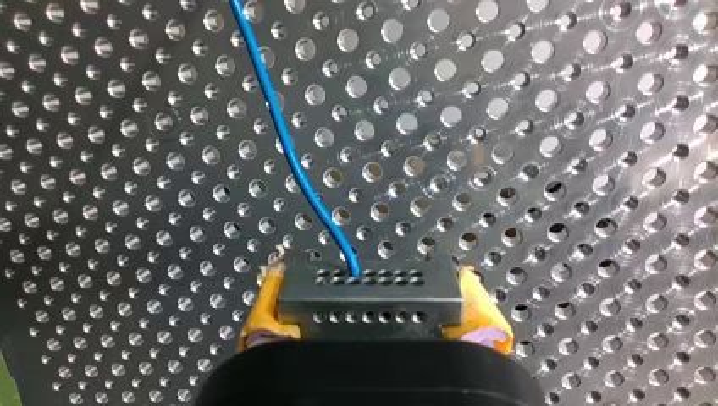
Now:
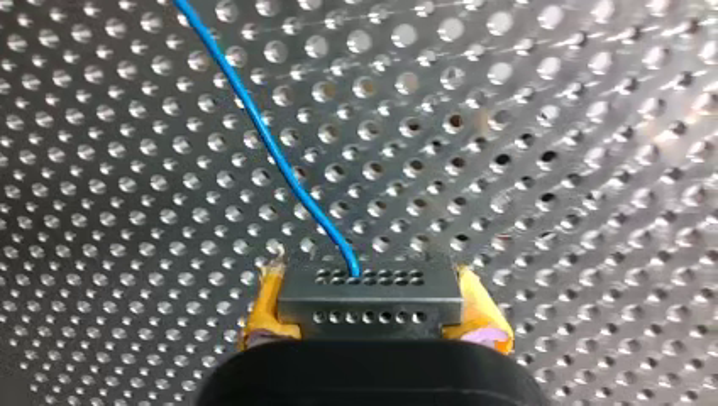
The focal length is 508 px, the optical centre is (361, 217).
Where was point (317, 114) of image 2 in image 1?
[416, 228]
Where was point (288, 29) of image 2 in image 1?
[388, 151]
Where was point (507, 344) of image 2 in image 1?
on the gripper
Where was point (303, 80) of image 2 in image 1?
[403, 197]
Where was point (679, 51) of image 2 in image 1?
out of view
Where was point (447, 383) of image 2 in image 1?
on the gripper
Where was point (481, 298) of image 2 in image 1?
on the gripper
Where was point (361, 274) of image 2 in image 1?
on the gripper
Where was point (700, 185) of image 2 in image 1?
out of view
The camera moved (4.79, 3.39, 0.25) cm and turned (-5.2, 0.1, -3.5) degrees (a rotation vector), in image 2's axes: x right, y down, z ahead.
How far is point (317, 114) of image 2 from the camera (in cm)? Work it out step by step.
Match in image 1: (416, 228)
Lens distortion: small
Without the rotation = (416, 228) rotated by (5.2, -0.1, 3.5) degrees = (416, 185)
Parallax in x = 416 - 317 = 99 px
Pixels from centre = 416 - 361 = 55 px
Depth = (focal length × move right - pixels from centre × move ahead) / parallax = (508 × 4.79 - 55 × 0.25) / 99 = (2433.32 - 13.75) / 99 = 2419.57 / 99 = 24.4 cm
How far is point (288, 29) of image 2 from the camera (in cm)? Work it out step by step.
Match in image 1: (388, 151)
Lens distortion: small
Without the rotation = (388, 151) rotated by (5.2, -0.1, 3.5) degrees = (393, 105)
Parallax in x = 393 - 288 = 105 px
Pixels from centre = 393 - 361 = 32 px
Depth = (focal length × move right - pixels from centre × move ahead) / parallax = (508 × 4.79 - 32 × 0.25) / 105 = (2433.32 - 8) / 105 = 2425.32 / 105 = 23.1 cm
